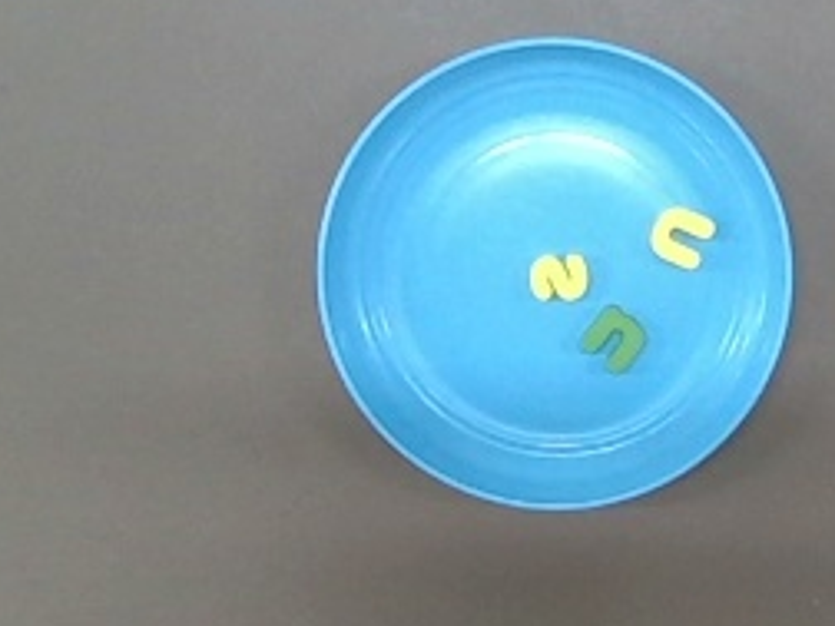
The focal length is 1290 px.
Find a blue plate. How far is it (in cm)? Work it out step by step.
Location: (422, 379)
Edges: (316, 276), (793, 276)
Size in pixels = 793 − 316 = 477 px
Physical size ≈ 19.8 cm
Distance from the camera = focal length × physical size / size in pixels = 1290 × 19.8 / 477 = 53.5 cm
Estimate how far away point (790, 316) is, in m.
0.557
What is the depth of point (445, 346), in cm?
55.4
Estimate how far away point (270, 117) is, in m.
0.552
